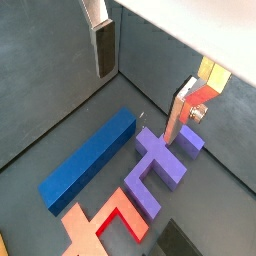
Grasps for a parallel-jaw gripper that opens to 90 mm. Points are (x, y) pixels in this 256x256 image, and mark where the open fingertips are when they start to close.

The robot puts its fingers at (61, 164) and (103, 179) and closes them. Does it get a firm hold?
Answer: Yes

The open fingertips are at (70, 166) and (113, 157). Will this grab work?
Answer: No

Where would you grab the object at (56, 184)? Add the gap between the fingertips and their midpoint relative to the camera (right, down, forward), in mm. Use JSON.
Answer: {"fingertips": [[77, 146], [108, 178]], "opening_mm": 85, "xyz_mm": [-65, 49, 308]}

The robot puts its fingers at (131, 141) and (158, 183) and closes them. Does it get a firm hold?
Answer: Yes

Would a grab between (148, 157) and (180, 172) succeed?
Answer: No

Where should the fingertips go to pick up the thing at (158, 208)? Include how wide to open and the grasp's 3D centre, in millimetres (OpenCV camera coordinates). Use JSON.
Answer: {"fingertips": [[137, 161], [180, 191]], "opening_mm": 88, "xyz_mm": [63, 67, 297]}

